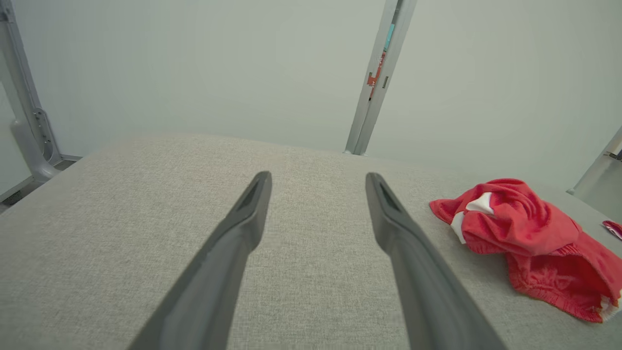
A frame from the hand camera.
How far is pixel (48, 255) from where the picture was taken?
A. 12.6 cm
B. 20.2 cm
B. 20.2 cm
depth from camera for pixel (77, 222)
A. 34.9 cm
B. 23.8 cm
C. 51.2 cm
B. 23.8 cm
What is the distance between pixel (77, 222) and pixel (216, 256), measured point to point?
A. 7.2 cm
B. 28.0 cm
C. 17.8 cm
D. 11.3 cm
B. 28.0 cm
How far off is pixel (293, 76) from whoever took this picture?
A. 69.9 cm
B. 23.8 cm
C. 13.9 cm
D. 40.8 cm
A. 69.9 cm
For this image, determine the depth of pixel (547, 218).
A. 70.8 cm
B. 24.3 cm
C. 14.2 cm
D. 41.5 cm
B. 24.3 cm
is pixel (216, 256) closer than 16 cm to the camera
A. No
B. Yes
B. Yes
